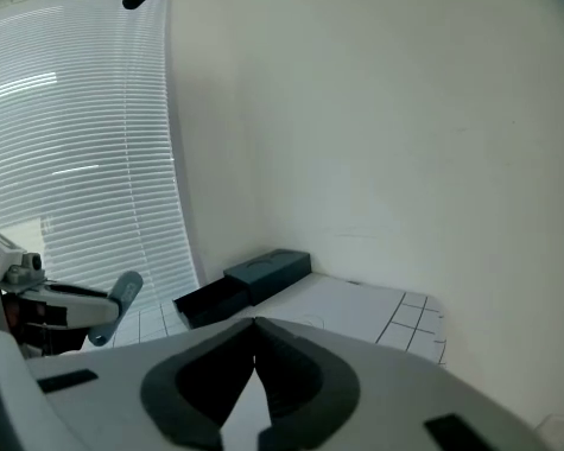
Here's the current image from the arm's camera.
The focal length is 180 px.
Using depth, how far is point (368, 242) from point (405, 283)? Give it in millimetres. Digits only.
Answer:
125
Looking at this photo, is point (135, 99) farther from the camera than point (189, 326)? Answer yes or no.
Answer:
yes
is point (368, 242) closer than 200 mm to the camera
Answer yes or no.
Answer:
no
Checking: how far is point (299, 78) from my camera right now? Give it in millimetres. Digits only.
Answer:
438
